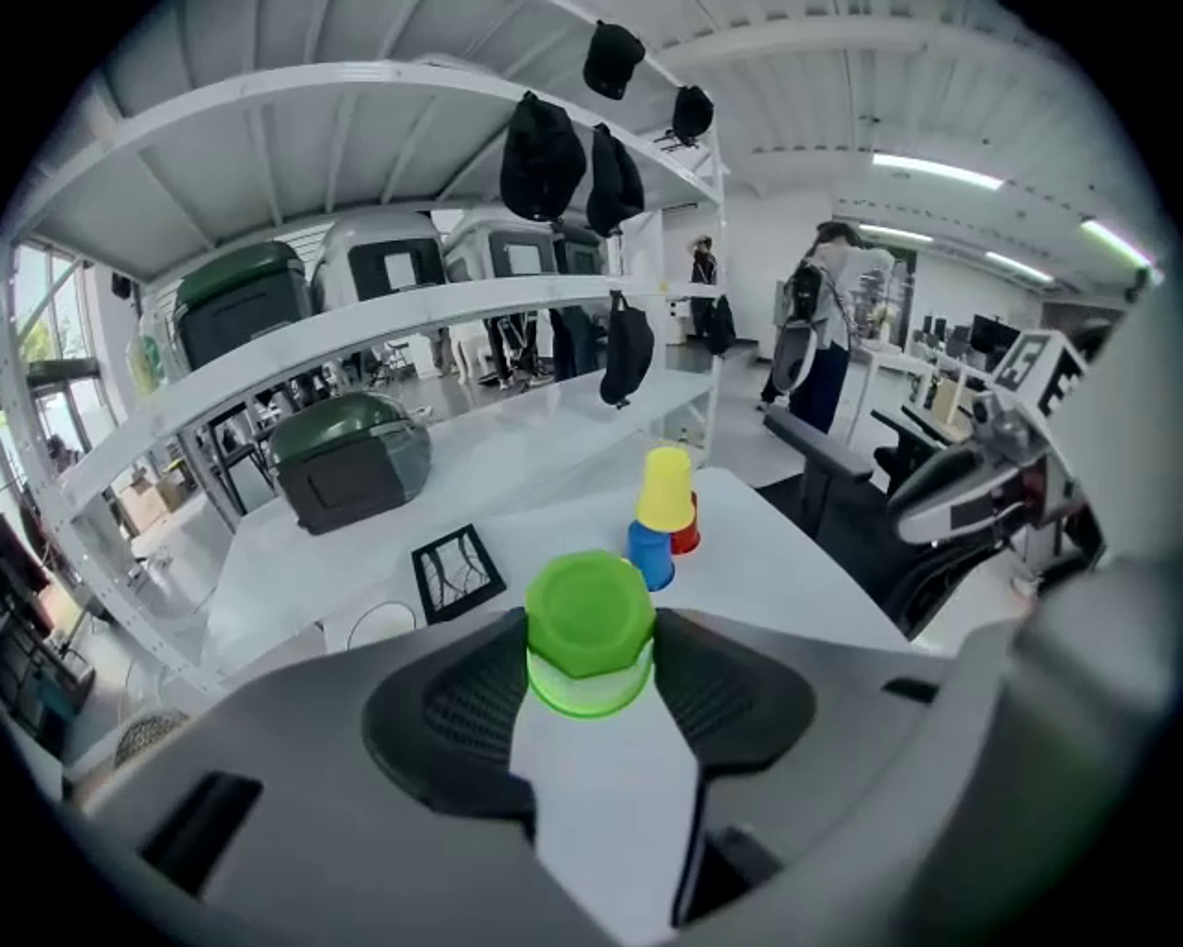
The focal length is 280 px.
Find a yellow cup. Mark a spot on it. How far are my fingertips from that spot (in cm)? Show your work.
Where the fingertips would meet: at (609, 601), depth ≈ 11.0 cm
Yellow cup: at (662, 507), depth ≈ 30.2 cm
Ahead = object depth - fingertip depth = 30.2 - 11.0 = 19.2 cm
Right of the fingertips ≈ 7.3 cm
Down from the fingertips ≈ -1.5 cm
Total distance = √(ahead² + right² + down²) = √(19.2² + 7.3² + (-1.5)²) = 20.6 cm
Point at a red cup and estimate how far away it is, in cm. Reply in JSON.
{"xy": [684, 541], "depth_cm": 36.5}
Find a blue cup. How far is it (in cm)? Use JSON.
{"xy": [651, 553], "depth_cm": 30.8}
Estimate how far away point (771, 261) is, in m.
3.100
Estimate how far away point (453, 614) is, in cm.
31.2
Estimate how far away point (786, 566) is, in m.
0.323
